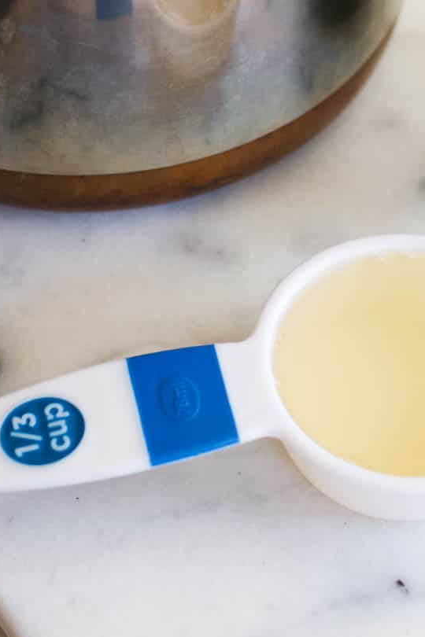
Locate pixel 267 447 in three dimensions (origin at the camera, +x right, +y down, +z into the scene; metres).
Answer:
(0.02, 0.04, 0.43)

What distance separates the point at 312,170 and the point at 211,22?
112mm

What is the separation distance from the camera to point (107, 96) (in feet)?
1.35

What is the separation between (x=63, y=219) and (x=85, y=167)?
0.05 m

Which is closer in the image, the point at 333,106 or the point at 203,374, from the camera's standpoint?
the point at 203,374

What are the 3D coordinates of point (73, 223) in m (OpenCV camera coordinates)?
(-0.05, -0.03, 0.48)

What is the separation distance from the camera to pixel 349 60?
18.0 inches

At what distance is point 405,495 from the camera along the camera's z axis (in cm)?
39

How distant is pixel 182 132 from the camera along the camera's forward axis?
43cm

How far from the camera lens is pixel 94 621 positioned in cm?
40

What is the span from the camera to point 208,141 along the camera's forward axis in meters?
0.44

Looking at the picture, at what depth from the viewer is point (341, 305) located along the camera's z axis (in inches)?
17.0

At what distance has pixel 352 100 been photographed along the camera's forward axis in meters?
0.51

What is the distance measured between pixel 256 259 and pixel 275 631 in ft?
0.45

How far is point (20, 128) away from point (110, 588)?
147 mm

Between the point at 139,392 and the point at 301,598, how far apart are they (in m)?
0.08

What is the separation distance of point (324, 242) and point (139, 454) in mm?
124

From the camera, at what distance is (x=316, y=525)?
1.35 feet

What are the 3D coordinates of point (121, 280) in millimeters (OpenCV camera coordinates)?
(-32, -14, 467)

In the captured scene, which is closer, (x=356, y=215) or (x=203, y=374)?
(x=203, y=374)

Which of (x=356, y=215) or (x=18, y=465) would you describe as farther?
(x=356, y=215)
